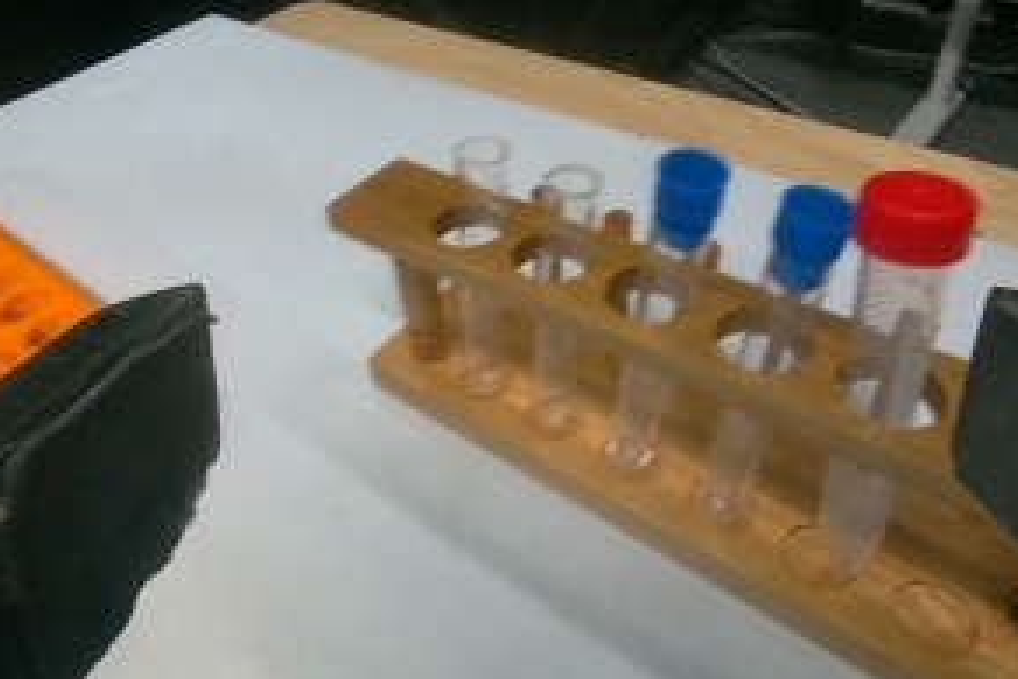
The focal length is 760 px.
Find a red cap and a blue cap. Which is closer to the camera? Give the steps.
Red cap: at (918, 208), depth ≈ 13.8 cm
Blue cap: at (690, 169), depth ≈ 16.8 cm
Depths: 13.8 < 16.8
Closer to the camera: red cap
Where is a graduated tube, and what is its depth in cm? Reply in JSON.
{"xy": [571, 180], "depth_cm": 19.9}
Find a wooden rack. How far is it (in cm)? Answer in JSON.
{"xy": [946, 614], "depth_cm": 19.7}
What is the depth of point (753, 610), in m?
0.22
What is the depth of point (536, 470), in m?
0.25
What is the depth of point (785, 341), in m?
0.18
